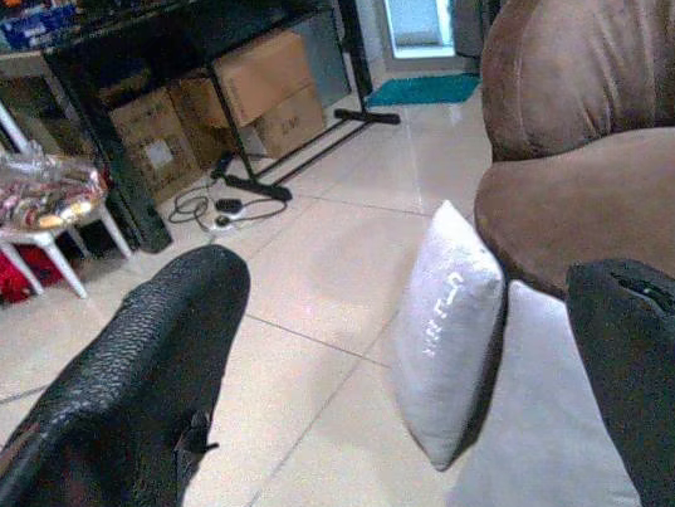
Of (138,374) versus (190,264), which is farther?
(190,264)

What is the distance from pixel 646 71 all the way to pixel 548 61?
0.200 meters

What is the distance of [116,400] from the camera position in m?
0.064

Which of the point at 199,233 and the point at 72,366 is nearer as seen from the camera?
the point at 72,366

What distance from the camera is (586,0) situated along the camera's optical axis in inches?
34.17

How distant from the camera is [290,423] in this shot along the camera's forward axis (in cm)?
108.8

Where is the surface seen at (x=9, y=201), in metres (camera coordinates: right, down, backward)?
(-0.949, -0.151, -1.529)

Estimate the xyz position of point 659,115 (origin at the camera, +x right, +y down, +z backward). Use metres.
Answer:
(0.614, -0.264, -0.929)

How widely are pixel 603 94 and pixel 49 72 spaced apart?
4.691ft

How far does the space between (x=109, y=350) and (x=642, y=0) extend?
1.087m

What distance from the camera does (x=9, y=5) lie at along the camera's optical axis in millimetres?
1750

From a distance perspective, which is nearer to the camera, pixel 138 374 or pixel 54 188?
pixel 138 374

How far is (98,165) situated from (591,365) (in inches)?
70.92

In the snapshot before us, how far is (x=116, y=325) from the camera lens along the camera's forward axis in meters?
0.072

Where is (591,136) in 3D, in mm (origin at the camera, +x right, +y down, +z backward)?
(486, -224, -942)

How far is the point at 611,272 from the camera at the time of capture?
0.087 metres

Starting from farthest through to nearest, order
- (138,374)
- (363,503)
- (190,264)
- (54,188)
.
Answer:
(54,188)
(363,503)
(190,264)
(138,374)

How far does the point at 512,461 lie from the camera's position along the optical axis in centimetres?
69.7

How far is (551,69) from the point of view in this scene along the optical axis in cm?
87.0

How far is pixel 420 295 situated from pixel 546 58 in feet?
1.543

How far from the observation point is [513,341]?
71.1cm

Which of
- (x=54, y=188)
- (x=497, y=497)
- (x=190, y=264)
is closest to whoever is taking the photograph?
(x=190, y=264)

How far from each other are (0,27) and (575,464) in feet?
6.618
